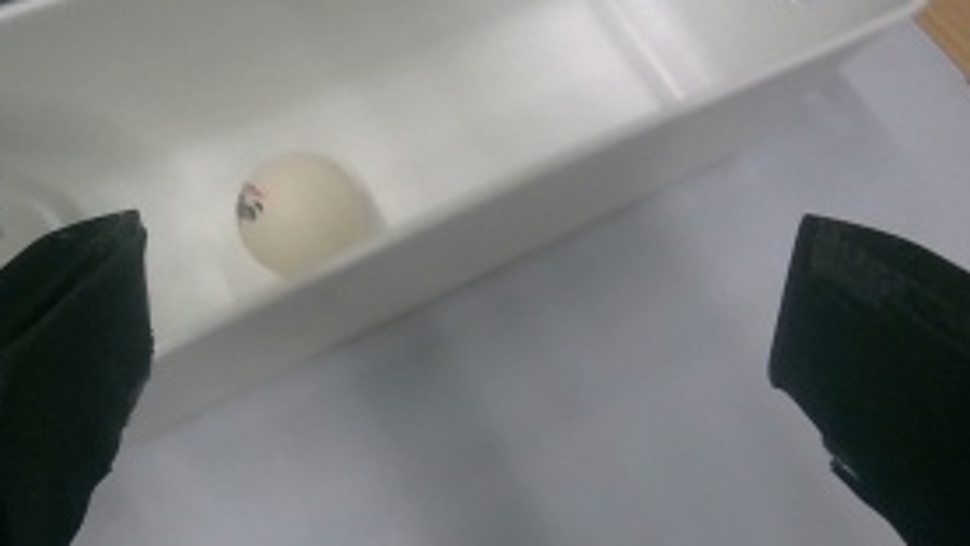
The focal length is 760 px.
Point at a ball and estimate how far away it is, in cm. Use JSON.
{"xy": [299, 215], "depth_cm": 26.2}
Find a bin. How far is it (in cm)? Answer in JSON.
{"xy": [761, 40], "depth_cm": 26.8}
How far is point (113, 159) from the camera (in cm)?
26.1
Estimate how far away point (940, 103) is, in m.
0.30
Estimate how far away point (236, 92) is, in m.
0.26
